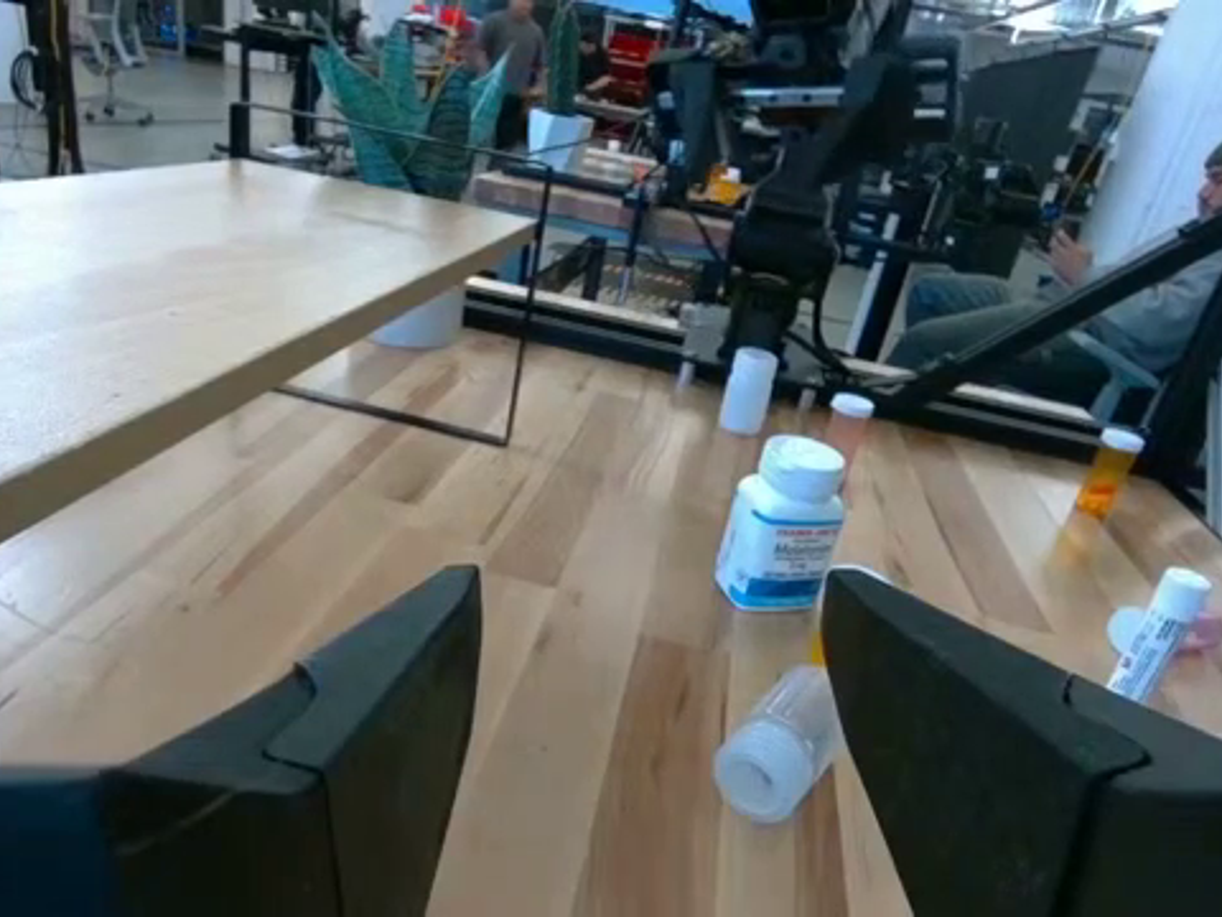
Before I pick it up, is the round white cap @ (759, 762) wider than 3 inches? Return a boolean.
false

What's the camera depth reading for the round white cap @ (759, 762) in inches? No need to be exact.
Its depth is about 11 inches.

